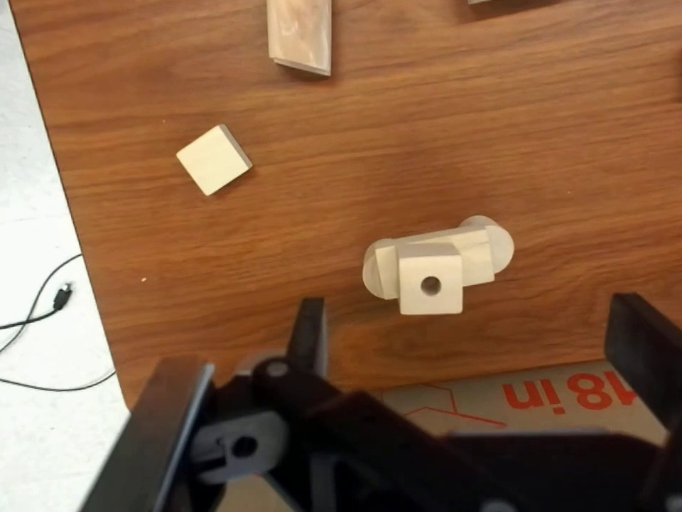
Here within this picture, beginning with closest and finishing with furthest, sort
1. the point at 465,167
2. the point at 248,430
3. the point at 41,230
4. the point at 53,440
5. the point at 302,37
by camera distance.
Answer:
the point at 248,430, the point at 302,37, the point at 465,167, the point at 41,230, the point at 53,440

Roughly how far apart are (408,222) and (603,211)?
0.117 metres

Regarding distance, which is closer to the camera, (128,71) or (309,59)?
(309,59)

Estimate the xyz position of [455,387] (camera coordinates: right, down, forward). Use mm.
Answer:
(74, 85, 333)

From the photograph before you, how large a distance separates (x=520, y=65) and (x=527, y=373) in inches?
7.56

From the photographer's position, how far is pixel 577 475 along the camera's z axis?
0.083 meters

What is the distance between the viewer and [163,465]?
87 mm

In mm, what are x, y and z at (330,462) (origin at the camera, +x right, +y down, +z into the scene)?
(-2, 37, 94)

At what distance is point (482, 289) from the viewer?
0.322 meters

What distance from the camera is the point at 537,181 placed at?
30.2 centimetres

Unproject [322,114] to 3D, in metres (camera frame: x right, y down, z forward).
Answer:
(-0.010, -0.082, 0.304)

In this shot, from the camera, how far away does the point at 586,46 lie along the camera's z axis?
11.11 inches

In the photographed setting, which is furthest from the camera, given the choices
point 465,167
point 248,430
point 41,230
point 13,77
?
point 41,230

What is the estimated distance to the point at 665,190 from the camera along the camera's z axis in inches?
11.64

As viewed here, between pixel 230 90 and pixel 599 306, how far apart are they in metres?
0.258

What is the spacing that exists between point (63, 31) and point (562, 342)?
34.6 centimetres

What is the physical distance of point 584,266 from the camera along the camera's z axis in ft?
1.018

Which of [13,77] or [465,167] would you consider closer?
[465,167]

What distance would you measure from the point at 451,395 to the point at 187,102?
238mm

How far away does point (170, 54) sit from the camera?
0.302 meters

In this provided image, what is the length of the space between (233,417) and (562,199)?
255 mm

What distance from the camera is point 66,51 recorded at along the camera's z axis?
30.6cm
